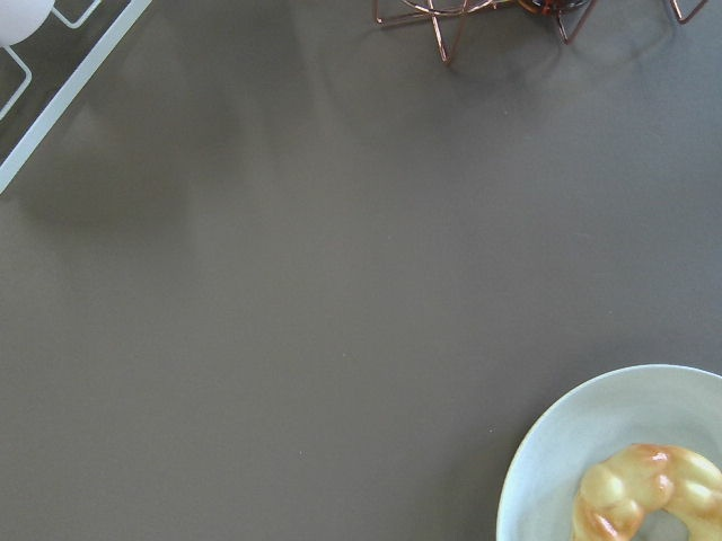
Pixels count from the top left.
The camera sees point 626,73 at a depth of 15.1 in.
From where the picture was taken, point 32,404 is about 13.4 in away.
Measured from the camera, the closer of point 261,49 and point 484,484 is point 484,484.
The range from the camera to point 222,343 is 13.4 in.
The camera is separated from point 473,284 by 13.6 in.
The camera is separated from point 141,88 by 15.2 in.
